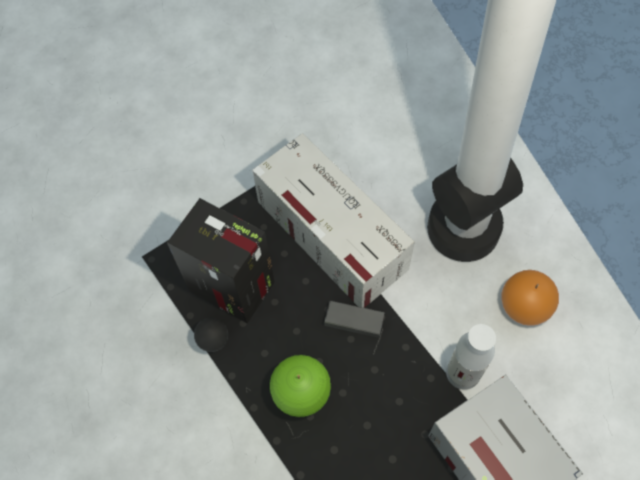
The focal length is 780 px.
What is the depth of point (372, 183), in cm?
108.8
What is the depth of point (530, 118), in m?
2.110
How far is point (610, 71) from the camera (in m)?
2.172
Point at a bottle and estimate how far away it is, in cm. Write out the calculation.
Position in the image: (471, 357)
Edge pixels: (455, 348), (488, 364)
Span in the image = √((488 - 455)² + (364 - 348)²) = 37 px
Actual span ≈ 4.0 cm
Depth = focal length · actual span / span in the image = 780 · 4.0 / 37 = 84.3 cm
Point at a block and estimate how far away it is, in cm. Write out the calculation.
Position in the image: (354, 319)
Edge pixels: (327, 313), (381, 325)
Span in the image = √((381 - 327)² + (325 - 313)²) = 55 px
Actual span ≈ 7.0 cm
Depth = focal length · actual span / span in the image = 780 · 7.0 / 55 = 99.3 cm
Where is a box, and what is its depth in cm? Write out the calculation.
Position in the image: (333, 220)
Edge pixels: (272, 155), (393, 281)
Span in the image = √((393 - 272)² + (281 - 155)²) = 175 px
Actual span ≈ 22.5 cm
Depth = focal length · actual span / span in the image = 780 · 22.5 / 175 = 100.3 cm
